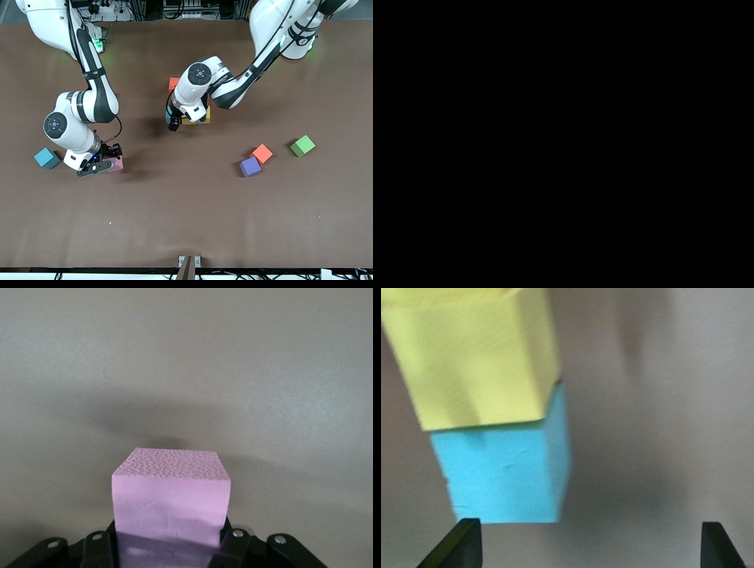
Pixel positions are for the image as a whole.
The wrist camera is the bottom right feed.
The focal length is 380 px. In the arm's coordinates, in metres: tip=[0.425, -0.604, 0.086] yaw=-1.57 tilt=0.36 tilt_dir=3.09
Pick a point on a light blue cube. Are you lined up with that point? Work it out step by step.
Light blue cube: pixel (505, 473)
Spot straight below the gripper: (602, 431)
Offset right in the image: about -0.046 m
Offset up in the image: about 0.011 m, ignoring height (the point only appears below the landing spot because of the viewpoint)
Image right, in the arm's axes = (cos(yaw), sin(yaw)) = (cos(-1.57), sin(-1.57)) = (0.001, -1.000)
Image up, in the arm's axes = (-sin(yaw), cos(yaw)) = (1.000, 0.001)
Move = offset right * image right + offset up * image up = -0.046 * (0.001, -1.000) + 0.011 * (1.000, 0.001) = (0.011, 0.046) m
Target = tip + move = (0.425, -0.604) + (0.011, 0.046) = (0.436, -0.558) m
Length of the move = sqrt(0.011^2 + 0.046^2) = 0.047 m
Lined up (within 0.02 m)? 0.047 >= 0.02, so no
